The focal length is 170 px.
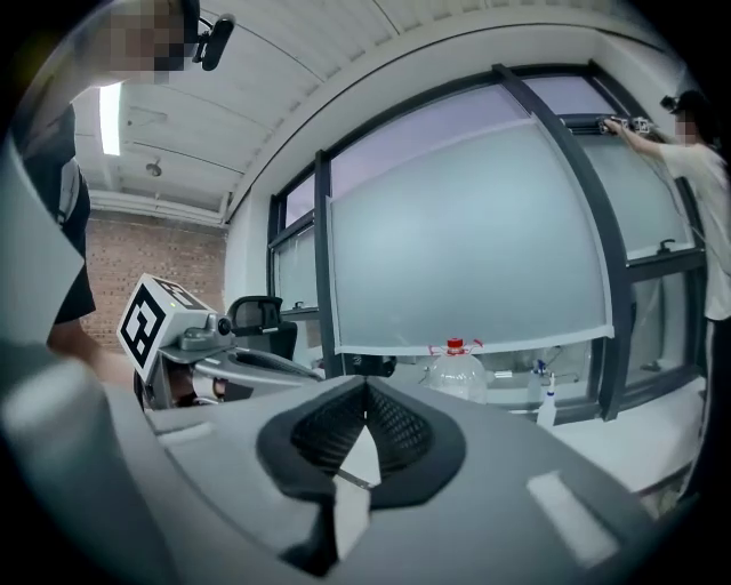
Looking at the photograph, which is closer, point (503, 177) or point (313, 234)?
point (503, 177)

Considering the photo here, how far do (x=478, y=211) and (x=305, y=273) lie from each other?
1.358 m

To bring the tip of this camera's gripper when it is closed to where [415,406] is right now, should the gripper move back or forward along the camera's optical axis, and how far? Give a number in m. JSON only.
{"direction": "back", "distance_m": 0.037}

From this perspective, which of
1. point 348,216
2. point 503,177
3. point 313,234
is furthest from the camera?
point 313,234

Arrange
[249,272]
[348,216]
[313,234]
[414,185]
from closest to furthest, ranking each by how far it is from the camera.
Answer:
[414,185] → [348,216] → [313,234] → [249,272]

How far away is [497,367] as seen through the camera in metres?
0.770

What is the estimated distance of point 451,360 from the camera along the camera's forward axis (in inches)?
23.85

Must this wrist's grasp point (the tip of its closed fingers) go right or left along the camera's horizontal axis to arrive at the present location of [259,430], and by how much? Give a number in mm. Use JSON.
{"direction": "left", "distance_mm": 31}

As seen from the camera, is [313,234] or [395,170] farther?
[313,234]

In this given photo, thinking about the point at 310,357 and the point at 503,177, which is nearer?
the point at 503,177

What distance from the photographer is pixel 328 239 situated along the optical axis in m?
1.301

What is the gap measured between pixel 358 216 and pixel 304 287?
766mm

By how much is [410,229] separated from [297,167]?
1459mm

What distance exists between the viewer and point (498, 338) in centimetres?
70.9

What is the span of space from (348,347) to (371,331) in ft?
0.783

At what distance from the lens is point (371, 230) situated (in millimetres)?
1116

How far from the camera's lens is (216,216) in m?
1.781

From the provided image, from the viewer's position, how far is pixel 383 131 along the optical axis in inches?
42.21

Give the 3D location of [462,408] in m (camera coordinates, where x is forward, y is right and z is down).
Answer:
(0.065, 0.043, 0.054)

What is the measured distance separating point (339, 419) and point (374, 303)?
1.022m

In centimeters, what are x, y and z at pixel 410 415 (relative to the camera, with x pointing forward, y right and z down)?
(6.7, 1.8, 5.6)

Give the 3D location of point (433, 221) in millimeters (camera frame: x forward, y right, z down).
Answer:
(890, 354, -391)

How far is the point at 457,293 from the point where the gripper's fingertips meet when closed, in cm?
85.1

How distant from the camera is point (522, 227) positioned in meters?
0.639

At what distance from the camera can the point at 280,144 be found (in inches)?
48.07

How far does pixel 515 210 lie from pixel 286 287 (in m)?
1.907

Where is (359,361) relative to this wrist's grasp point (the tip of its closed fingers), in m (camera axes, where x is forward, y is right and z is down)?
(1.133, -0.073, 0.477)
